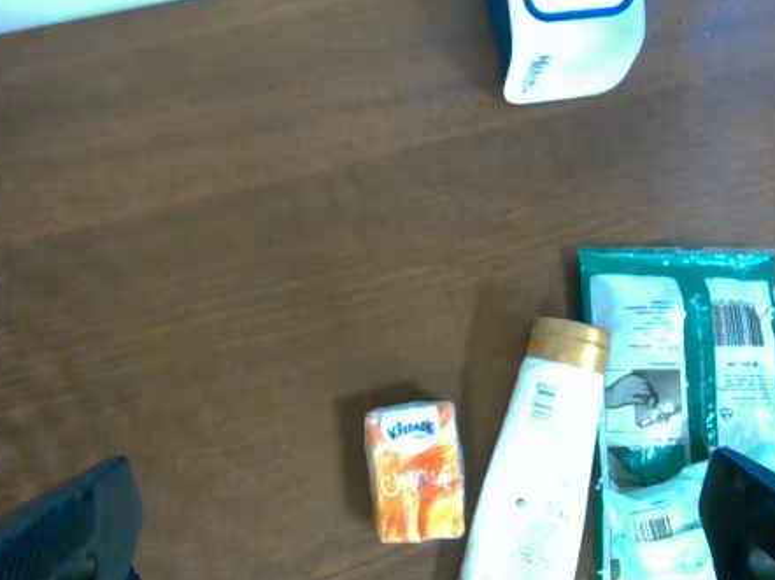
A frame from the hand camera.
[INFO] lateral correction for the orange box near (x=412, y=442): left 7 millimetres
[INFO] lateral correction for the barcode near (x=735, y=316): right
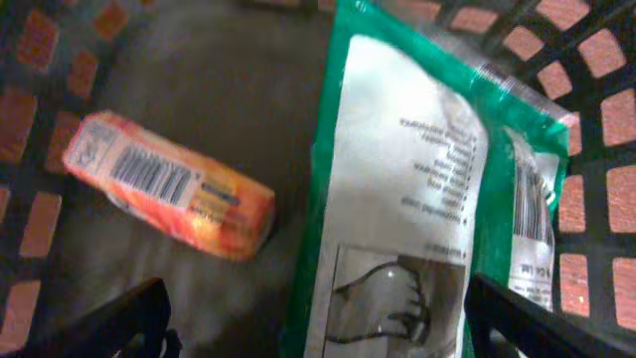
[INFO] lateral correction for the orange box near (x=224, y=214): left 34 millimetres
